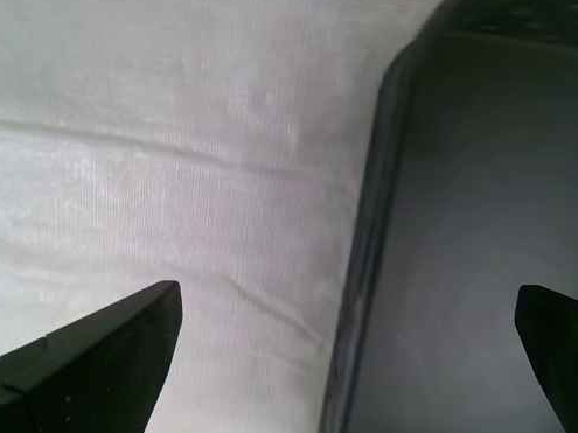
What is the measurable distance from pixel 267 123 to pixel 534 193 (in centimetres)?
9.2

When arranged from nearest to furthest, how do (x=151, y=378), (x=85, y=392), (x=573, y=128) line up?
(x=85, y=392) < (x=151, y=378) < (x=573, y=128)

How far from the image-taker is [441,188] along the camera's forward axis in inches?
5.85

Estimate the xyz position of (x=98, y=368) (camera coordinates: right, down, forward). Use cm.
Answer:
(-3.0, 2.4, 7.3)

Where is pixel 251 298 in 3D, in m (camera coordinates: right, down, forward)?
(-0.014, 0.030, 0.166)

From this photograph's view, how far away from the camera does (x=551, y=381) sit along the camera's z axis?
8.9 cm

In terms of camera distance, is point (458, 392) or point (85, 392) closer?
point (85, 392)

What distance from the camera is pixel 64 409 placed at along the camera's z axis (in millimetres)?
65

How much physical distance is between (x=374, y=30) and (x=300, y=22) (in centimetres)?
2.3

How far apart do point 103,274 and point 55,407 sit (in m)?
0.109

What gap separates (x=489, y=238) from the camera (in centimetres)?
15.3

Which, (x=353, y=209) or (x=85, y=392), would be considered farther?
(x=353, y=209)

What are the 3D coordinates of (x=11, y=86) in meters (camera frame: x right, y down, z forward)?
(-0.089, -0.041, 0.147)

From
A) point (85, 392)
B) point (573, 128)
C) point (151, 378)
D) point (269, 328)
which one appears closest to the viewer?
point (85, 392)

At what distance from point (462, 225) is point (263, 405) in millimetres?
105

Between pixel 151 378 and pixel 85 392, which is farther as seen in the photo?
pixel 151 378

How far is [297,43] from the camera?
0.140 meters

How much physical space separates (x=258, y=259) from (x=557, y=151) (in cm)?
10.7

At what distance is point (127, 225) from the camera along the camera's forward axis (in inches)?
6.30

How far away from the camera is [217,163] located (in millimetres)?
152

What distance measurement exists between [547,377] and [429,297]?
70 millimetres

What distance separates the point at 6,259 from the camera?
165mm

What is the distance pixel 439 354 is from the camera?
0.548 ft
